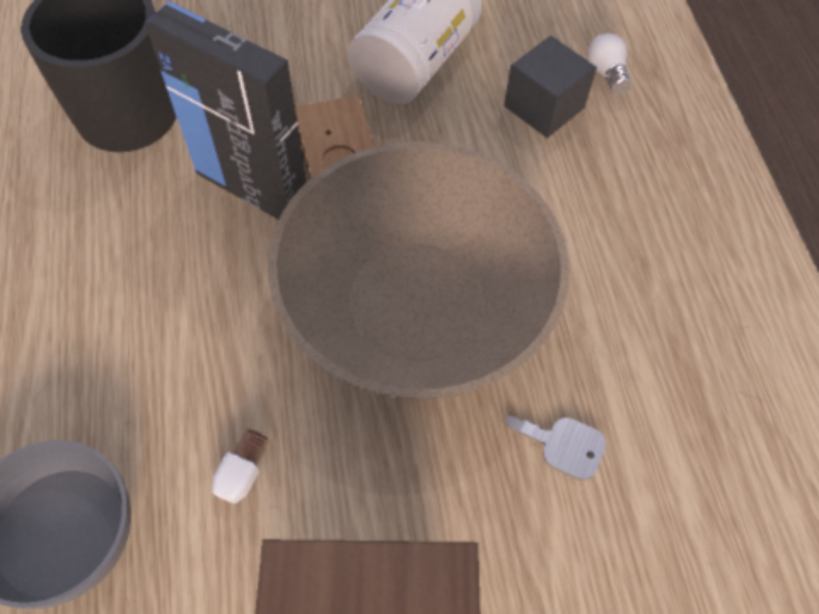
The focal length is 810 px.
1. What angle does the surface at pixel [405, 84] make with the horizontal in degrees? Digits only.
90
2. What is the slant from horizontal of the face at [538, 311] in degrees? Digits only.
57
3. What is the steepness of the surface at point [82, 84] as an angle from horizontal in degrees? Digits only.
88
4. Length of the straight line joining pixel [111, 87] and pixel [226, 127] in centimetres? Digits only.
7.7
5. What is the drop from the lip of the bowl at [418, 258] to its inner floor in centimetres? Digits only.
4.3
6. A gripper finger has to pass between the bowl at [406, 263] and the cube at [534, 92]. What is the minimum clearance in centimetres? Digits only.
6.8
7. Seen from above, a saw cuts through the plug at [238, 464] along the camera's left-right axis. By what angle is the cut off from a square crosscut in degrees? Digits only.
21
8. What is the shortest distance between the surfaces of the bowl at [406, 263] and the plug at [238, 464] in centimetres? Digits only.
4.7
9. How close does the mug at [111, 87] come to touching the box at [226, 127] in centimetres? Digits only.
3.2
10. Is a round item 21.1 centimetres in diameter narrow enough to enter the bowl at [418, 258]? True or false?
false
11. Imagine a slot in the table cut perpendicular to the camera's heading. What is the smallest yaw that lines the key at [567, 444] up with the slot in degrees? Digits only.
26
